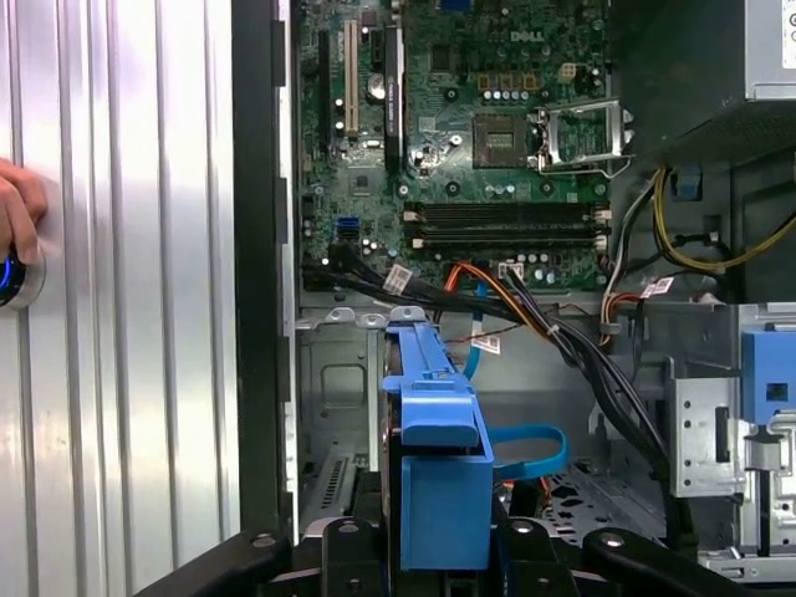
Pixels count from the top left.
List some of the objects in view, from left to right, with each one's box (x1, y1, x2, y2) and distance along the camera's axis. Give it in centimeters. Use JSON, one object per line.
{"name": "green motherboard", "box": [300, 0, 611, 291], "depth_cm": 38.9}
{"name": "black cable bundle", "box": [303, 244, 521, 322], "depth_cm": 35.1}
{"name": "black cable bundle", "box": [509, 271, 698, 558], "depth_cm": 30.4}
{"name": "black cable bundle", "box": [624, 234, 734, 275], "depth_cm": 40.0}
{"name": "yellow cable", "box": [653, 169, 796, 272], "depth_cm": 37.8}

